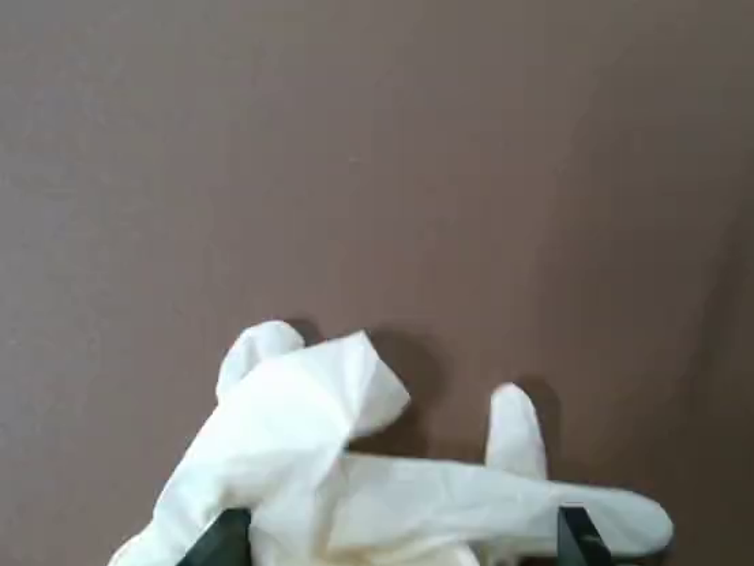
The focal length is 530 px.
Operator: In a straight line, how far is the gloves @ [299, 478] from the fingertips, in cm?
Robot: 4 centimetres
